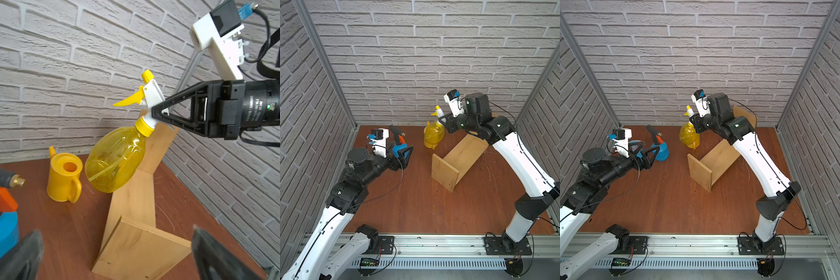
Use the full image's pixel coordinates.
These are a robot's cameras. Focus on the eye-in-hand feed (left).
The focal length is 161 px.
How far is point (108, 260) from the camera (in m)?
0.363
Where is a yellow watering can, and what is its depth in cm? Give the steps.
Pixel: (63, 181)
Endpoints: (49, 173), (80, 175)
Size in the image = √((80 - 49)² + (175 - 173)²) = 31 px
Real size ≈ 8.9 cm
Depth = focal length × real size / size in the image = 161 × 8.9 / 31 = 46.2 cm
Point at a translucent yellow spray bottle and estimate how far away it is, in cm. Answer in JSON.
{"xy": [116, 160], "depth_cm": 26.8}
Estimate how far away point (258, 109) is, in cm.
19.0
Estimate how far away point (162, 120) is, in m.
0.232
